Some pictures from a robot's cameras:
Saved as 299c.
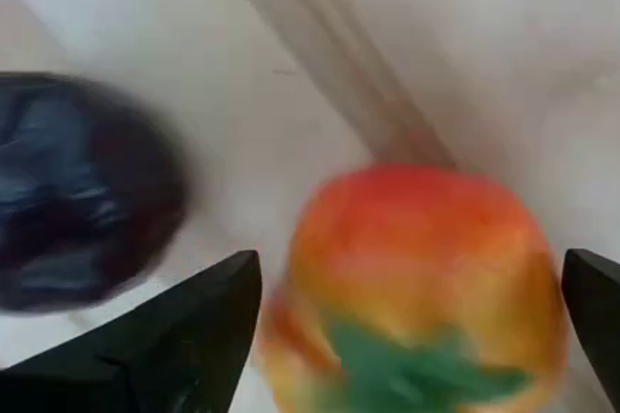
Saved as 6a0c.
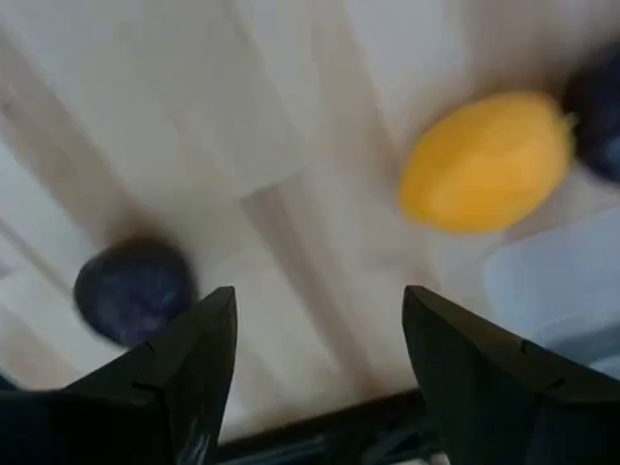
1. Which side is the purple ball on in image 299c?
left
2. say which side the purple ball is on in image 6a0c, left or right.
left
